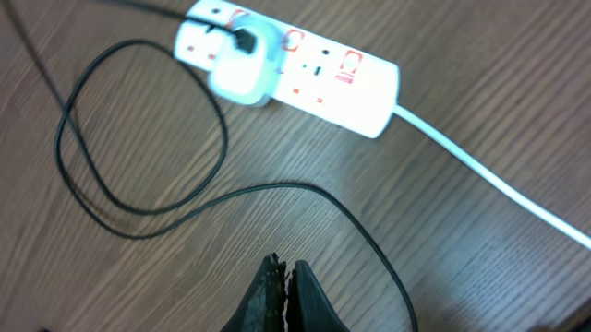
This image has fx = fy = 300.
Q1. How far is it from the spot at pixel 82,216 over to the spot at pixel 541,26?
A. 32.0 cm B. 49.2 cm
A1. B. 49.2 cm

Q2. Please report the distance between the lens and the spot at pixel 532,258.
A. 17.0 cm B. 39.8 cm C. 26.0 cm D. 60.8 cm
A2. C. 26.0 cm

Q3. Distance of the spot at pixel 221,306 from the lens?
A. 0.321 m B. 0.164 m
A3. A. 0.321 m

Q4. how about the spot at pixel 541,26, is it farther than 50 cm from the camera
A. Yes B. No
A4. B. No

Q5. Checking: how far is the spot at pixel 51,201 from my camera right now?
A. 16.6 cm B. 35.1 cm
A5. B. 35.1 cm

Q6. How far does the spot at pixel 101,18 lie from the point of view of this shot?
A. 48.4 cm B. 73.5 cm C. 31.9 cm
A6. C. 31.9 cm

